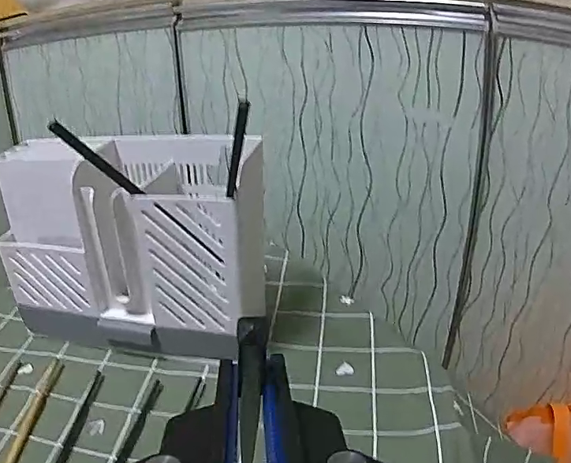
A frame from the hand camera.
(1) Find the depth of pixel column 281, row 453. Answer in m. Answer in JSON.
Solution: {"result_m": 0.085}
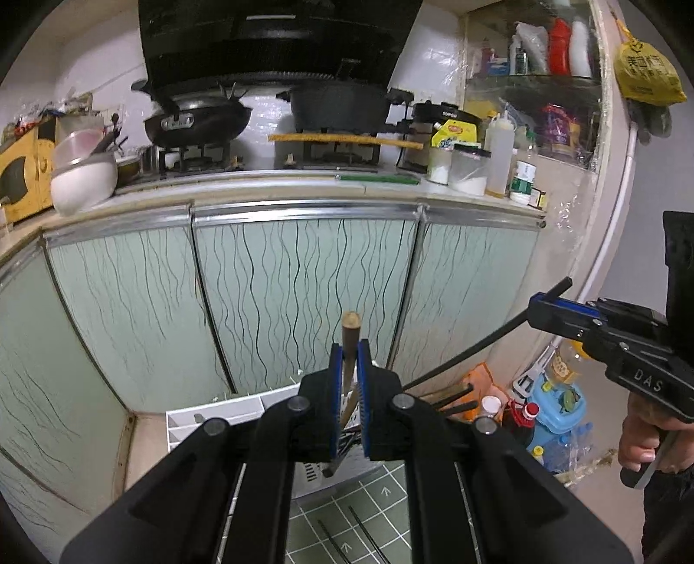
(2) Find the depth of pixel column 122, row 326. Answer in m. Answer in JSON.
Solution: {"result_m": 0.476}
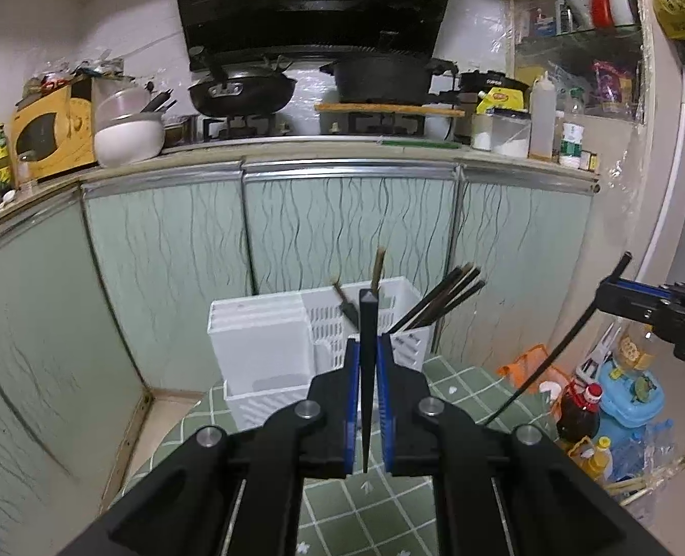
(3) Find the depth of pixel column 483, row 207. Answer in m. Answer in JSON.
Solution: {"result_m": 0.632}
